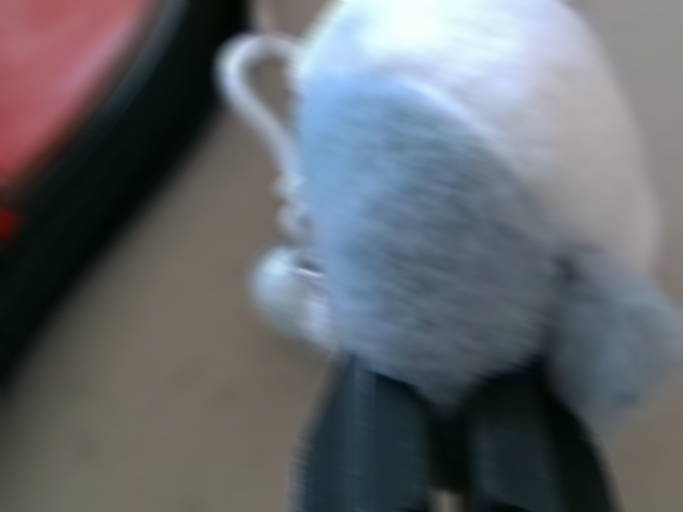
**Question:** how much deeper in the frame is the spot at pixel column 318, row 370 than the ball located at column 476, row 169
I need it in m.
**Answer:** 0.06m

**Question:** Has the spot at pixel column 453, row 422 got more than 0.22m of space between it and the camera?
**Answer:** Nope

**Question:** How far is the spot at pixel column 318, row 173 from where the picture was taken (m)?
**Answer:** 0.10m

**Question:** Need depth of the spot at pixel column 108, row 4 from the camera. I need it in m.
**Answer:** 0.16m

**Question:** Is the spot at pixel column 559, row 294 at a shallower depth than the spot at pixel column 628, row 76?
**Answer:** Yep

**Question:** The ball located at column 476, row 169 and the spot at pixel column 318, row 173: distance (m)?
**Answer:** 0.02m

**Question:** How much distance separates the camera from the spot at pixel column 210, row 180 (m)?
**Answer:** 0.16m

